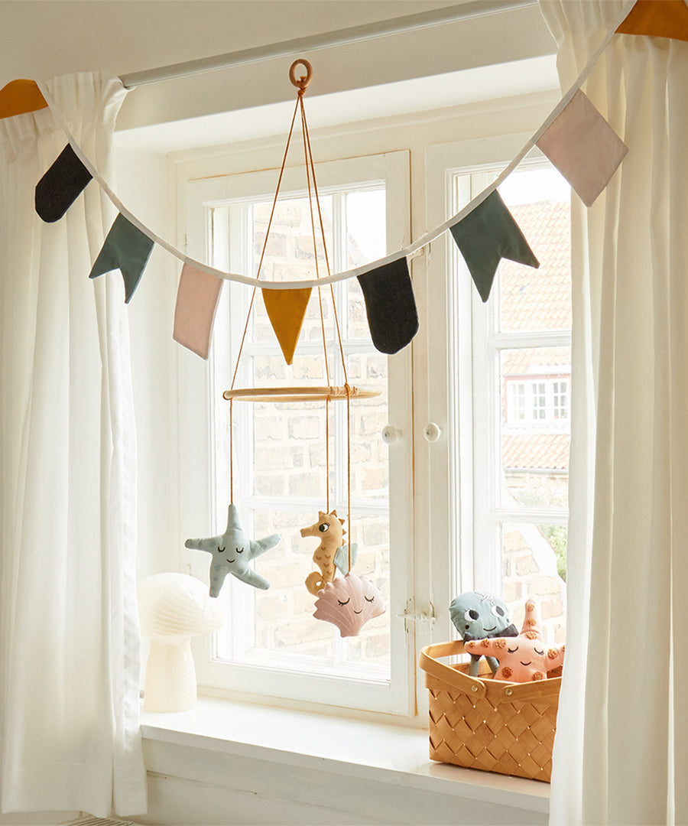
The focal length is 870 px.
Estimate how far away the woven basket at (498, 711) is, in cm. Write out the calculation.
Opposite edges: (424, 682), (561, 682)
True span ≈ 24.6 cm
Span in the image = 561 - 424 = 137 px
Distance = focal length × true span / span in the image = 870 × 24.6 / 137 = 156.2 cm
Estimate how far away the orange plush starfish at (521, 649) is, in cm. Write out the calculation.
Opposite edges: (465, 650), (534, 604)
True span ≈ 15.0 cm
Span in the image = √((534 - 465)² + (650 - 604)²) = 83 px
Distance = focal length × true span / span in the image = 870 × 15.0 / 83 = 157.2 cm
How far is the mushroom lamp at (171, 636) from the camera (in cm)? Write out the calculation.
Opposite edges: (177, 573), (186, 711)
True span ≈ 30.7 cm
Span in the image = √((186 - 177)² + (711 - 573)²) = 138 px
Distance = focal length × true span / span in the image = 870 × 30.7 / 138 = 193.5 cm
